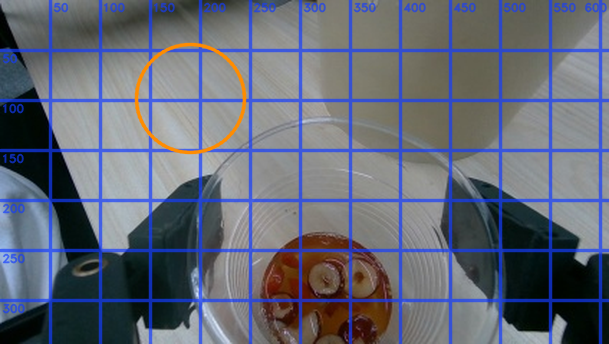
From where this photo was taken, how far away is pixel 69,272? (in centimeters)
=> Its depth is about 5.9 cm.
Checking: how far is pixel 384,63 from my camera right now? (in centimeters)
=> Approximately 15.5 cm.
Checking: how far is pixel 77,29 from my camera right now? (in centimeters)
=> Roughly 27.9 cm from the viewpoint.
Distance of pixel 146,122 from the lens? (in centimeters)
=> It's roughly 21.7 cm from the lens.
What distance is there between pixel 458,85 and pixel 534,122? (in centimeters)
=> About 11.2 cm, straight-line.
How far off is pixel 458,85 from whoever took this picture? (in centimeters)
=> Its depth is about 14.8 cm.
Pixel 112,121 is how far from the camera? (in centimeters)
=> Depth: 21.7 cm.
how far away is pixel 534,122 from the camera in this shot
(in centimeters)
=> Depth: 21.7 cm.
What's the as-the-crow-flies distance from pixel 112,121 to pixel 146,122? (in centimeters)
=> It comes to 2.4 cm.
